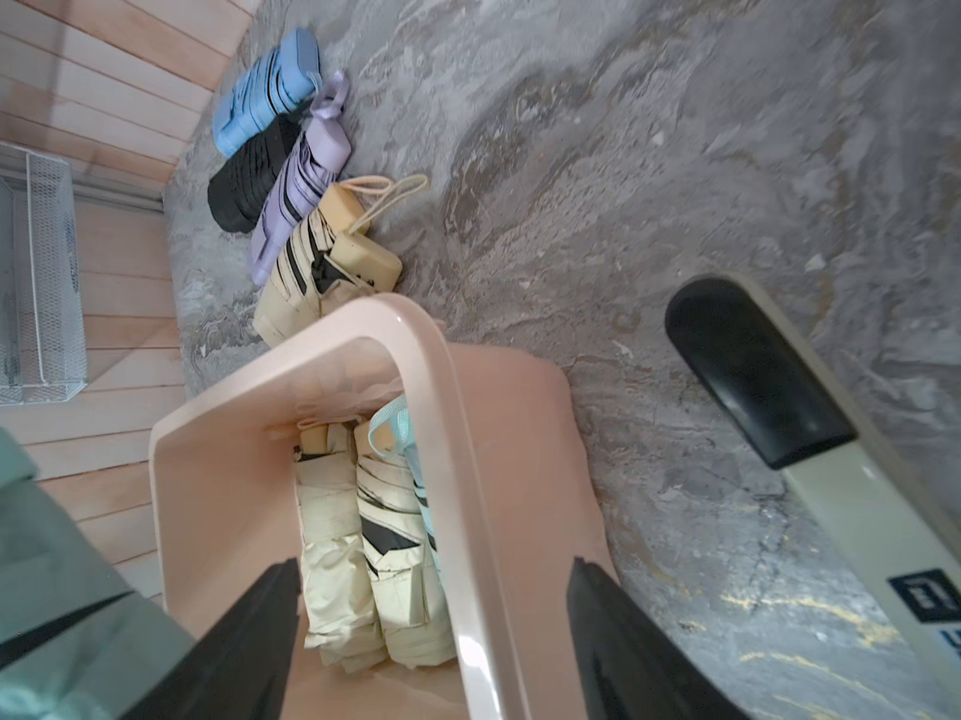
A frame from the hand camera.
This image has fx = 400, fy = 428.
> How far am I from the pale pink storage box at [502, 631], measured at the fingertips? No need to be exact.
0.03 m.
